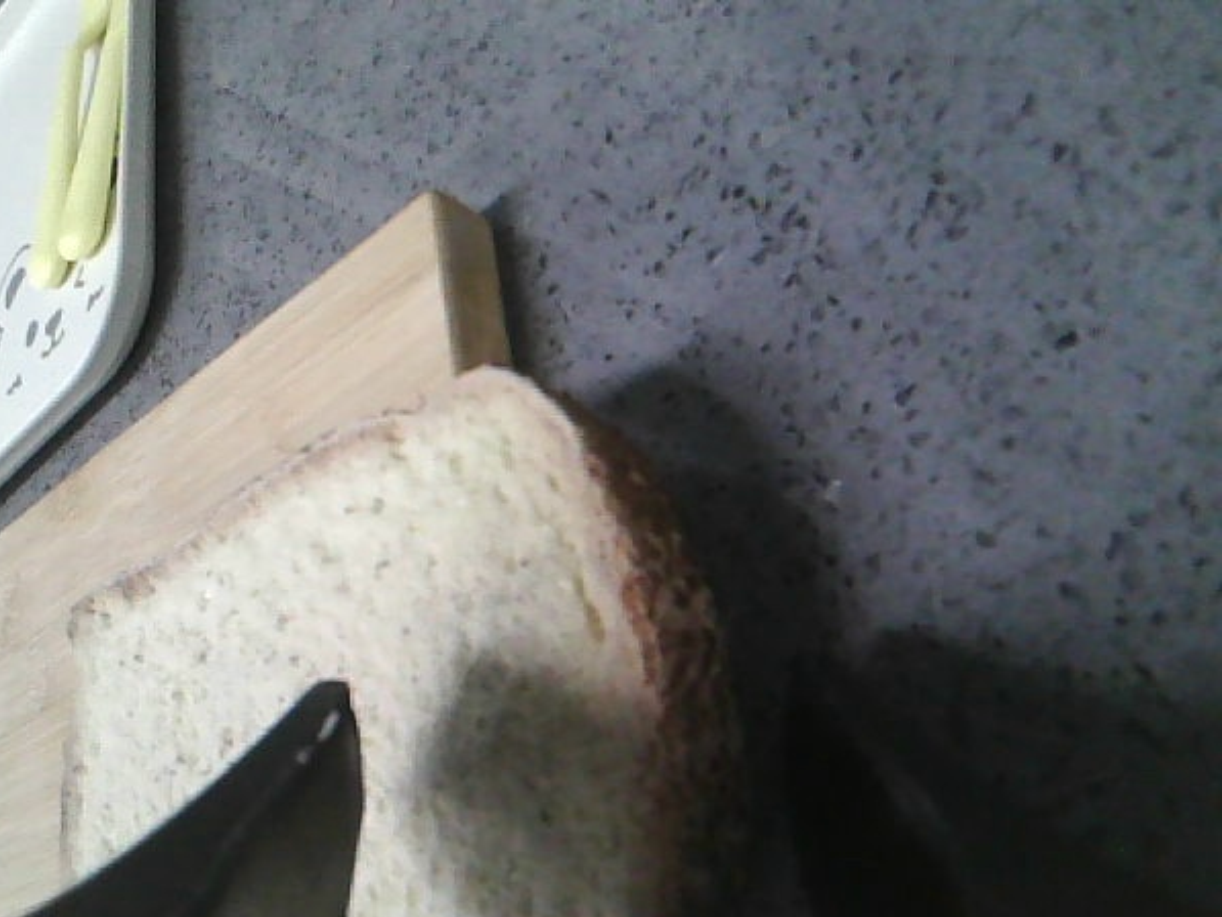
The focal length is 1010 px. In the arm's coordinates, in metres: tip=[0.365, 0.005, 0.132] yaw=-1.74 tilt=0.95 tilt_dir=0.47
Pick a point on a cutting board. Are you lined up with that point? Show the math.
Cutting board: pixel (406, 312)
Going straight down, the gripper lands at: (586, 744)
Error right in the image: about -0.056 m
Error up in the image: about 0.084 m
Image right, in the arm's axes = (cos(yaw), sin(yaw)) = (cos(-1.74), sin(-1.74)) = (-0.168, -0.986)
Image up, in the arm's axes = (-sin(yaw), cos(yaw)) = (0.986, -0.168)
Move = error right * image right + error up * image up = -0.056 * (-0.168, -0.986) + 0.084 * (0.986, -0.168) = (0.092, 0.041) m
Goal = tip + move = (0.365, 0.005) + (0.092, 0.041) = (0.457, 0.046) m
Distance to move = sqrt(0.092^2 + 0.041^2) = 0.101 m
Lined up (within 0.02 m)? 0.101 >= 0.02, so no
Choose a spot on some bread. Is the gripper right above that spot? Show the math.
Bread: pixel (469, 557)
Going straight down, the gripper lands at: (586, 744)
Error right in the image: about -0.020 m
Error up in the image: about 0.025 m
Image right, in the arm's axes = (cos(yaw), sin(yaw)) = (cos(-1.74), sin(-1.74)) = (-0.168, -0.986)
Image up, in the arm's axes = (-sin(yaw), cos(yaw)) = (0.986, -0.168)
Move = error right * image right + error up * image up = -0.020 * (-0.168, -0.986) + 0.025 * (0.986, -0.168) = (0.028, 0.016) m
Goal = tip + move = (0.365, 0.005) + (0.028, 0.016) = (0.393, 0.021) m
Distance to move = sqrt(0.028^2 + 0.016^2) = 0.032 m
Lined up (within 0.02 m)? 0.032 >= 0.02, so no
